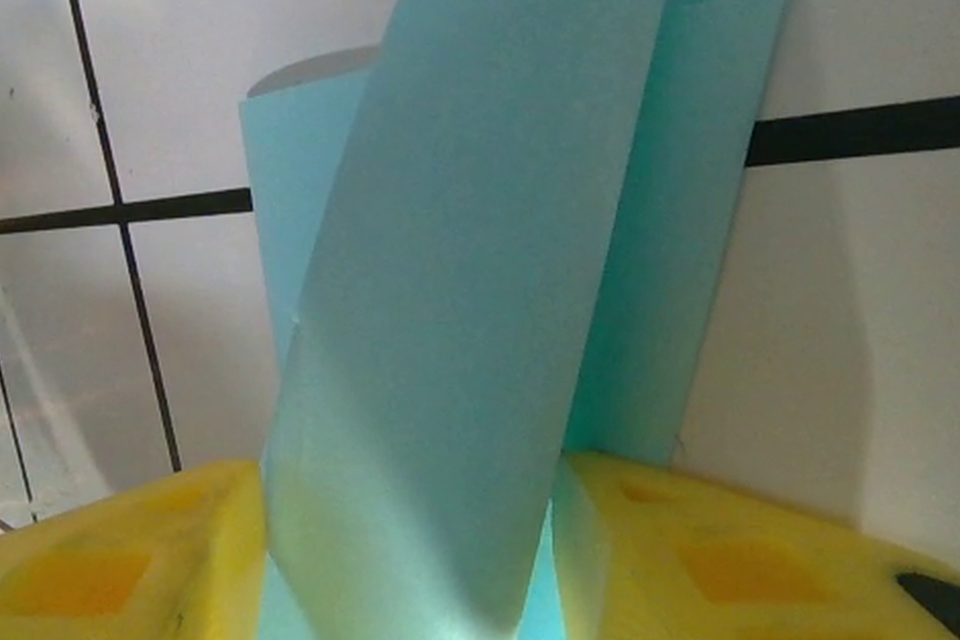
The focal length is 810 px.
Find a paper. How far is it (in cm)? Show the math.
Location: (459, 255)
Endpoints: (315, 249), (589, 314)
Size in the image = sqrt((589 - 315)**2 + (314 - 249)**2) = 282 px
True size ~ 3.1 cm
Depth = focal length * true size / size in the image = 810 * 3.1 / 282 = 8.9 cm
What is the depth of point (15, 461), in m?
0.244
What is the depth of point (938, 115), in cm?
6.2
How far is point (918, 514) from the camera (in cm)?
6.8
